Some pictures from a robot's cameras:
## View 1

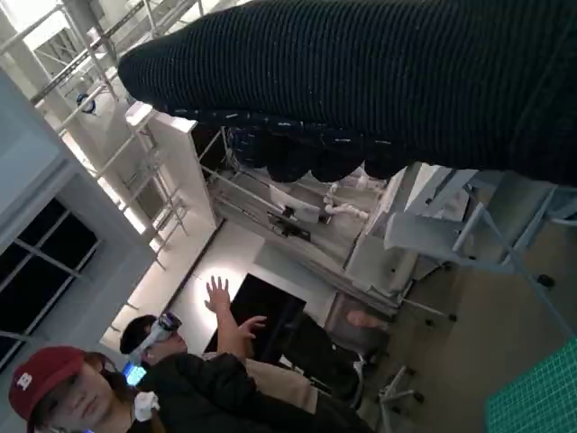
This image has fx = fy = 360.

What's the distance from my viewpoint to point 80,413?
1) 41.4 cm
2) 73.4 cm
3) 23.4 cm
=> 2
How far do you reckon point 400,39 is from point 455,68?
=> 1.1 cm.
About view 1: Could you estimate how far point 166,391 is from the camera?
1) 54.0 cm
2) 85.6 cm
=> 2
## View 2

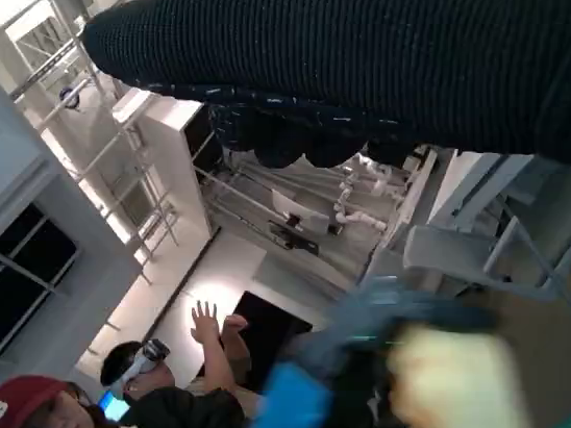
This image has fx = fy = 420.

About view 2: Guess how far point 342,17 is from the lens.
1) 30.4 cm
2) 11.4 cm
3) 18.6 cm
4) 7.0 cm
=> 4
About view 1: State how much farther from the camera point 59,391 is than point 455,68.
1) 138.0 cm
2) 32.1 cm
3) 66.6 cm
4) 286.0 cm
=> 3
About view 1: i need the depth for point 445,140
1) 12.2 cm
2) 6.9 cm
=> 2
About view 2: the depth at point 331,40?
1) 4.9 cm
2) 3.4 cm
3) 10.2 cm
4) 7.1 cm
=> 4
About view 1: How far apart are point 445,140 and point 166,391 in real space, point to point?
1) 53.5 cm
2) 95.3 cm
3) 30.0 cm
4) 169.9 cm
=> 2
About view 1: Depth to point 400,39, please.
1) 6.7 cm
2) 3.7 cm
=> 1
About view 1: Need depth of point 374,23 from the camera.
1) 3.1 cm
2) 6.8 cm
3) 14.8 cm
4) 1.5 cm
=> 2
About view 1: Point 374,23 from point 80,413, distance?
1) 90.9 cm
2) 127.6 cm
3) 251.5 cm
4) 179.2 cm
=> 1
